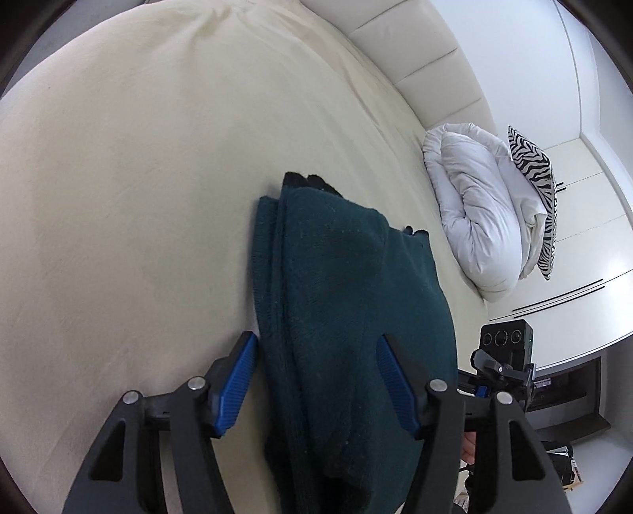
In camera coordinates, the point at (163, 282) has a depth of 79 millimeters.
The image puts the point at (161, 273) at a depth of 79 millimeters.
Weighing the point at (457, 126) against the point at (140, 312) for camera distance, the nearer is the point at (140, 312).
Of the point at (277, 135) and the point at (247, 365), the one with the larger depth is the point at (277, 135).
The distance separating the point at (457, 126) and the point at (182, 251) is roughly 1075 millimeters.
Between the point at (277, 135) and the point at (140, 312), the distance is 148 millimeters.
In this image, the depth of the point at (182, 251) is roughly 88 millimeters.
